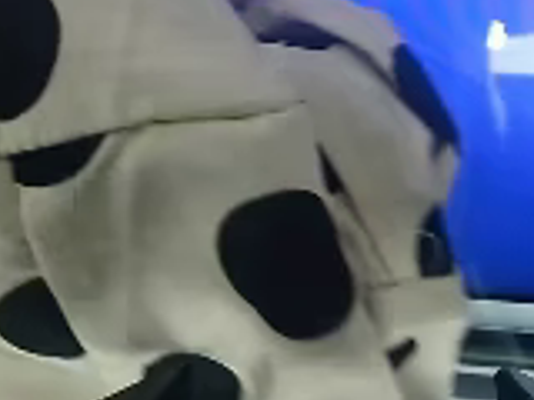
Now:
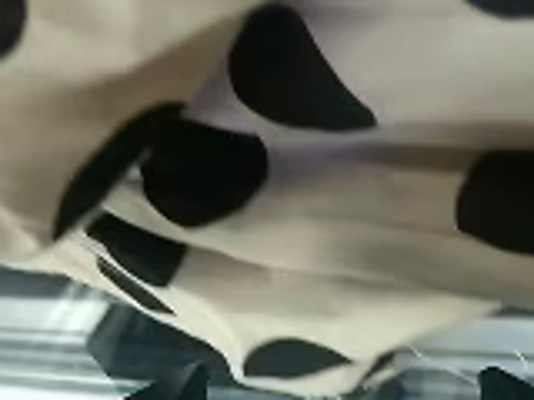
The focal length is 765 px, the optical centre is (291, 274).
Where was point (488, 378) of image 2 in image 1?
on the gripper
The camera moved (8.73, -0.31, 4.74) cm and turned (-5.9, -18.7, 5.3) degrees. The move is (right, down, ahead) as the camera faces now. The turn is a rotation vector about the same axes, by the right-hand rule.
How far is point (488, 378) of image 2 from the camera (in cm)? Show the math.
In image 1: it moves with the camera, so can't triangulate
Depth ≈ 16.0 cm
